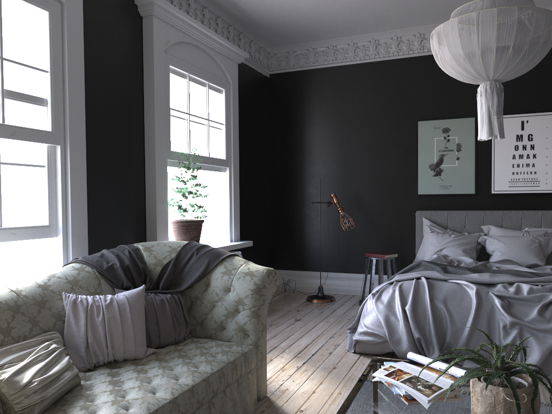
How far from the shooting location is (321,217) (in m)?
7.53

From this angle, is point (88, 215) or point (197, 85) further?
point (197, 85)

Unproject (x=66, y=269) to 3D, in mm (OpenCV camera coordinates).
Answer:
(-1434, 365, 3273)

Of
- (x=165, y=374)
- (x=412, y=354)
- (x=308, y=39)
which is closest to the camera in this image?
(x=412, y=354)

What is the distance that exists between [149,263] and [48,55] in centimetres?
176

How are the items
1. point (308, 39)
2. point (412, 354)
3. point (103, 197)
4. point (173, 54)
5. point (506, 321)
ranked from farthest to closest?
point (308, 39)
point (173, 54)
point (103, 197)
point (506, 321)
point (412, 354)

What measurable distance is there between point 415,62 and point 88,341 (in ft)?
19.4

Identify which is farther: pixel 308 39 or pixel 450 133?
pixel 308 39

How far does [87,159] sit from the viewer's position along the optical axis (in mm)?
4138

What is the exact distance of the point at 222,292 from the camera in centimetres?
357

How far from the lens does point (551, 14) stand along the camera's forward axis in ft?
9.53

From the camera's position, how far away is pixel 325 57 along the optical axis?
290 inches

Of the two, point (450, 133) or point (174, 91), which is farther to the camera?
point (450, 133)

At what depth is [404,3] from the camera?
597cm

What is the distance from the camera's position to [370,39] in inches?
278

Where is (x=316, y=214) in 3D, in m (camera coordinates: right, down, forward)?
(0.64, -0.04, 7.56)

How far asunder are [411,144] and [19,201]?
527 cm

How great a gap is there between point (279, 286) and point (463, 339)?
405 cm

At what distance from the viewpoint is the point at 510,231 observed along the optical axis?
20.3 feet

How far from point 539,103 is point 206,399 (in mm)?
5853

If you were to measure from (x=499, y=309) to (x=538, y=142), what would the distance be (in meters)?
3.25

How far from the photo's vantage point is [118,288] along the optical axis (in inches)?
133

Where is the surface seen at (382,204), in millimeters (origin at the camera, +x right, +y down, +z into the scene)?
(1595, -188, 7158)
